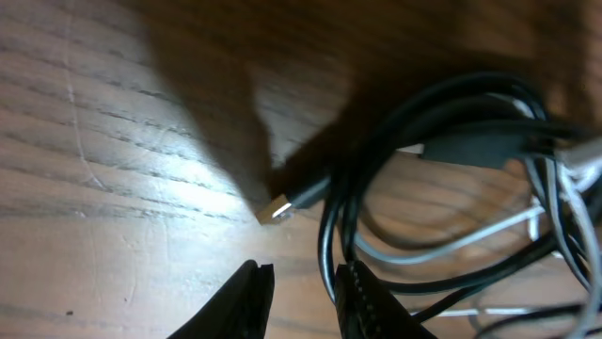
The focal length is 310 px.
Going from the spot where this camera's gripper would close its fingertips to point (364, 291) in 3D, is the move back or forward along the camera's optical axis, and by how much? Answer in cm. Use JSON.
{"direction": "back", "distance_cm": 2.1}

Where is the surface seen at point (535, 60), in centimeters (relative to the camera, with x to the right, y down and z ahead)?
(6.7, -3.2, 8.7)

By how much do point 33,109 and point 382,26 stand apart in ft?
0.287

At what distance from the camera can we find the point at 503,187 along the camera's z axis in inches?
4.64

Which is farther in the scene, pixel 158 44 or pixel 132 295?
pixel 132 295

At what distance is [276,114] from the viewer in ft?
0.277

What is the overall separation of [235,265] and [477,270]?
0.119m

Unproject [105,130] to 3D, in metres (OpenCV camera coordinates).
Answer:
(-0.052, -0.010, 0.079)

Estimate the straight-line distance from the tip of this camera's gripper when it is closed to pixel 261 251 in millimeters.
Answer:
26

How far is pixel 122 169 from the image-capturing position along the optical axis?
8.6 centimetres

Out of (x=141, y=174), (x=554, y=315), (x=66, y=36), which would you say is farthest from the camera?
(x=554, y=315)

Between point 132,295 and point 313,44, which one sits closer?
point 313,44

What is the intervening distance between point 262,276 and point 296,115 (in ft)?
0.161

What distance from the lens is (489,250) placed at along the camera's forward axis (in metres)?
0.142

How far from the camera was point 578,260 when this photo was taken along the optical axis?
12.9 centimetres

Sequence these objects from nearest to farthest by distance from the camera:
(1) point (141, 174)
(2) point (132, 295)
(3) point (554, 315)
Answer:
(1) point (141, 174) → (2) point (132, 295) → (3) point (554, 315)

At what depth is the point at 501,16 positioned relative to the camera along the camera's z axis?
0.257 ft

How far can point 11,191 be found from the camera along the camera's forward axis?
0.085m

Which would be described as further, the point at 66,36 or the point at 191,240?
the point at 191,240

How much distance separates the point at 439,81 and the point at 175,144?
2.98 inches

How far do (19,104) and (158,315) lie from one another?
0.324 feet

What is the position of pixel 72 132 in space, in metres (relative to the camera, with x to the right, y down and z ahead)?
(-0.059, -0.010, 0.078)

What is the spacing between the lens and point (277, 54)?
75mm

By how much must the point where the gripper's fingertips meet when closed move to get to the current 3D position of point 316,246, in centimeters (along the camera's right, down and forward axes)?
(0.6, -0.4, 2.5)

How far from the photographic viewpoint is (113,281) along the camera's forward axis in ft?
0.372

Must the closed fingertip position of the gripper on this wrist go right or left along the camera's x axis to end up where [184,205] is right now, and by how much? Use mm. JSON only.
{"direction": "left", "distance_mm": 37}

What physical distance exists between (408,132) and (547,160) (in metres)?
0.054
